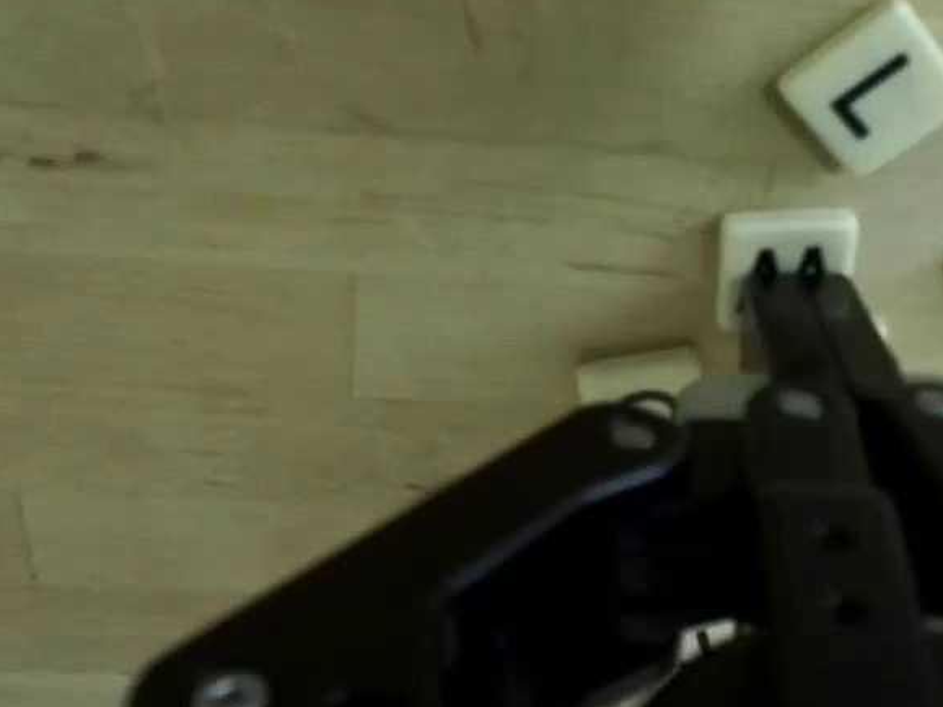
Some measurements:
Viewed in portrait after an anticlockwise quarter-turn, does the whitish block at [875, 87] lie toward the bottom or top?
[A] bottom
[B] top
B
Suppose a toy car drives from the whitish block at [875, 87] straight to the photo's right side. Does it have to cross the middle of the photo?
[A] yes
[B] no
B
